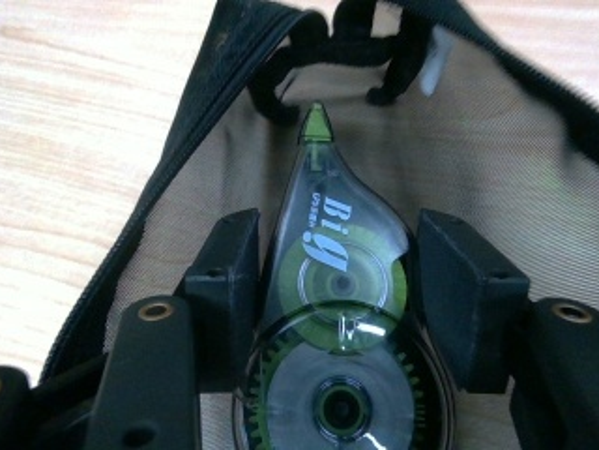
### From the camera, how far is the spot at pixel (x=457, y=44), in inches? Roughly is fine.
7 inches or so.

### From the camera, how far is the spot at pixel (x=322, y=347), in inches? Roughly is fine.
3 inches or so.

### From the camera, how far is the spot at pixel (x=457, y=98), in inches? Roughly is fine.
7 inches or so.

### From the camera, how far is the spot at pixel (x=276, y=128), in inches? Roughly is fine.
7 inches or so.

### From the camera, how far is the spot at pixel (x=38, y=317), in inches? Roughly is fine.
6 inches or so.

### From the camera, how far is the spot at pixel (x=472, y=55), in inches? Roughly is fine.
7 inches or so.

